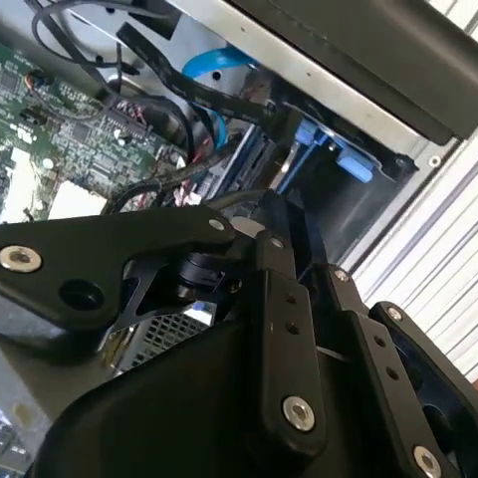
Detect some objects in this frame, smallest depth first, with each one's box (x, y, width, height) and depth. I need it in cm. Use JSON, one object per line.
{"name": "black cable", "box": [118, 23, 157, 101], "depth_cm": 13.4}
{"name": "blue cable", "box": [182, 47, 72, 101], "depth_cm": 15.0}
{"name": "black cable", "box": [29, 43, 93, 79], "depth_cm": 29.3}

